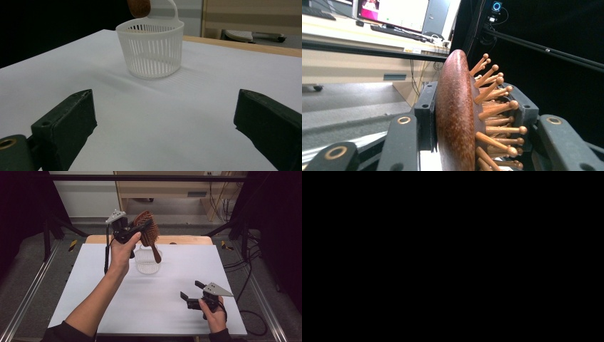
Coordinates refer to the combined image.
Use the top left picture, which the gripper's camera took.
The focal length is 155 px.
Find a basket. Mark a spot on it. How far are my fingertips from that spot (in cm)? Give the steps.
Where the fingertips would meet: at (163, 94), depth ≈ 11.2 cm
Basket: at (151, 50), depth ≈ 27.5 cm
Ahead = object depth - fingertip depth = 27.5 - 11.2 = 16.3 cm
Right of the fingertips ≈ -0.8 cm
Down from the fingertips ≈ -6.9 cm
Total distance = sqrt(ahead^2 + right^2 + down^2) = sqrt(16.3^2 + (-0.8)^2 + (-6.9)^2) = 17.7 cm
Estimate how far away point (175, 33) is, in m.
0.269
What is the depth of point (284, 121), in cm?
6.5
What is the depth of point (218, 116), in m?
0.222
